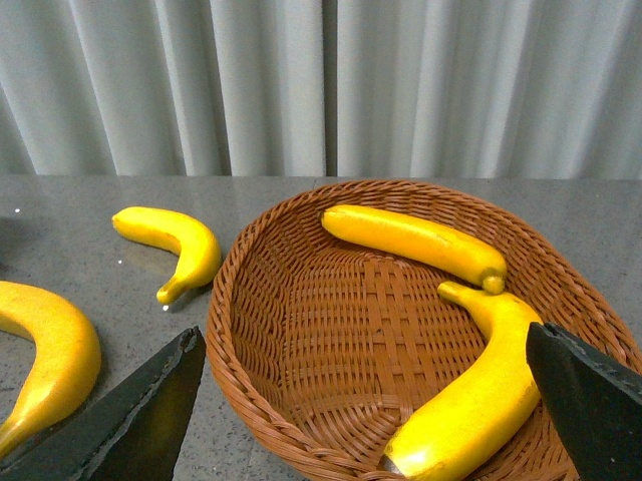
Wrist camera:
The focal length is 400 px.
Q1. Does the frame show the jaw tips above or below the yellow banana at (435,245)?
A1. Below

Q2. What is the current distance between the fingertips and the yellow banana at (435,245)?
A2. Approximately 286 millimetres

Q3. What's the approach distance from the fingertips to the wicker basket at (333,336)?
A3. Approximately 160 millimetres

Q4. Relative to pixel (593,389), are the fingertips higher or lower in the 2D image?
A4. Higher

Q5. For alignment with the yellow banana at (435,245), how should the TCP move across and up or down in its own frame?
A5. Right: 97 millimetres, down: 115 millimetres

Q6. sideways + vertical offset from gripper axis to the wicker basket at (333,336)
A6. Right: 1 millimetre, down: 150 millimetres

